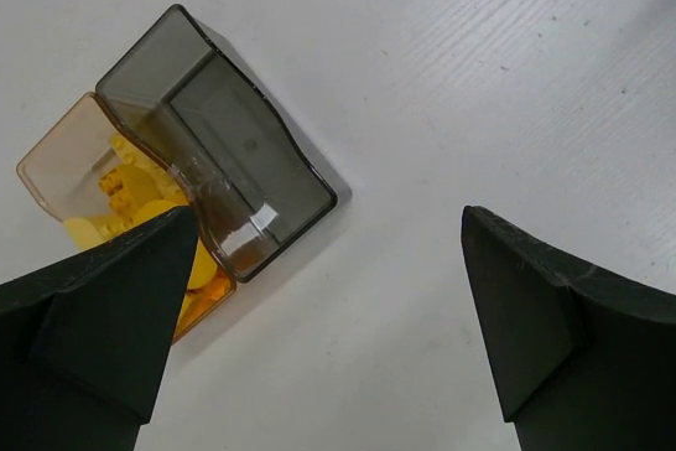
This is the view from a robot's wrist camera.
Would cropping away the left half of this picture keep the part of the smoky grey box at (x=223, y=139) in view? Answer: no
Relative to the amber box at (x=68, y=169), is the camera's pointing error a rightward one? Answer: yes
